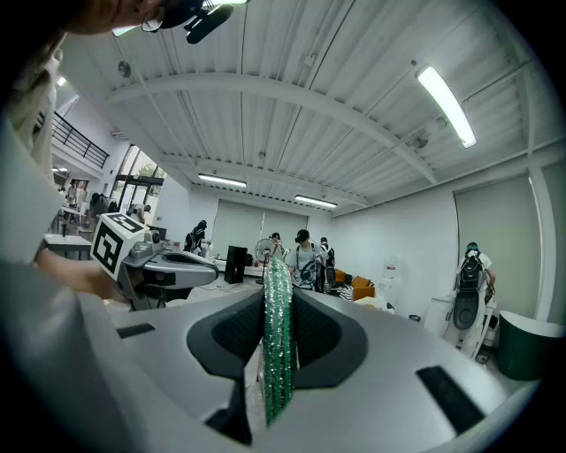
<question>Camera distance of the point at column 203, row 197?</question>
<answer>About 4.51 metres</answer>
<question>Camera distance of the point at column 242, row 165?</question>
<answer>About 2.87 metres</answer>
<question>Could you estimate how far the point at column 321, row 149 is from the camera?</question>
<answer>About 2.03 metres</answer>
<question>Distance of the point at column 233, row 154 from the lens?</question>
<answer>About 2.49 metres</answer>
<question>What's the camera's distance to the point at column 392, row 274?</question>
<answer>About 2.27 metres</answer>
<question>please estimate depth for the point at column 284, row 149</question>
<answer>About 2.16 metres</answer>
<question>Tell me how far into the scene the point at column 204, row 193 sits, measured from the camera.</question>
<answer>About 4.52 metres</answer>
<question>How far is the point at column 203, row 197 located from the point at column 392, row 274?</question>
<answer>About 6.08 metres</answer>
